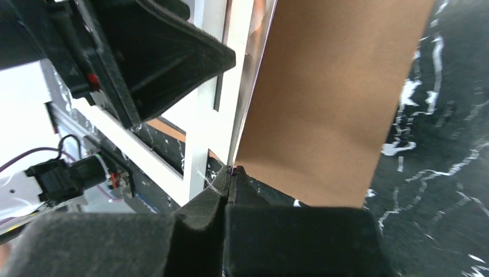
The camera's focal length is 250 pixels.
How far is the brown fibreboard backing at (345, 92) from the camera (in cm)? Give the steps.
Physical size ~ 10.4 cm
Edge pixels: (261, 63), (395, 110)
Apparent size = sqrt((395 - 261)**2 + (110 - 63)**2) = 142 px
Distance = focal length * physical size / apparent size = 250 * 10.4 / 142 = 18.3 cm
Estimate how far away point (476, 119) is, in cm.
13.6
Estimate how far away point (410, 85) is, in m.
0.149
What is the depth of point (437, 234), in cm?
16.9
